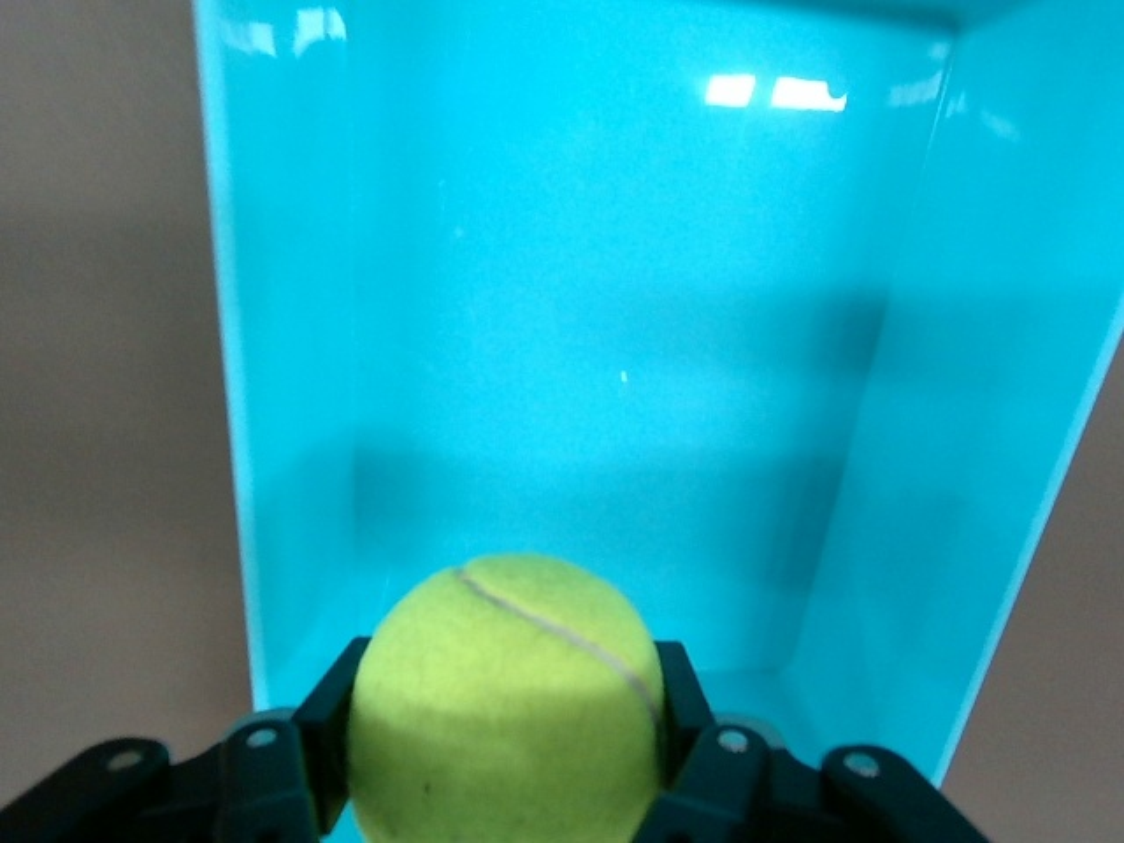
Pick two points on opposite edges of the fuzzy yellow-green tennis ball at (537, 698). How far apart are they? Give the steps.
Real size: about 5.8 cm
Edge pixels: (353, 698), (661, 698)
Apparent size = 661 - 353 = 308 px
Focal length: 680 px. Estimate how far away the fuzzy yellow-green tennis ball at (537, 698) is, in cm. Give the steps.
Distance from the camera = focal length * real size / apparent size = 680 * 5.8 / 308 = 12.8 cm
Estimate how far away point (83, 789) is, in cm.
9.9
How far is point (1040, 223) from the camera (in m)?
0.215
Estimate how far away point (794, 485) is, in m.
0.317
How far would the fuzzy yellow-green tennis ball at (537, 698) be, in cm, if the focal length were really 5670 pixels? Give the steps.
Distance from the camera = focal length * real size / apparent size = 5670 * 5.8 / 308 = 106.8 cm
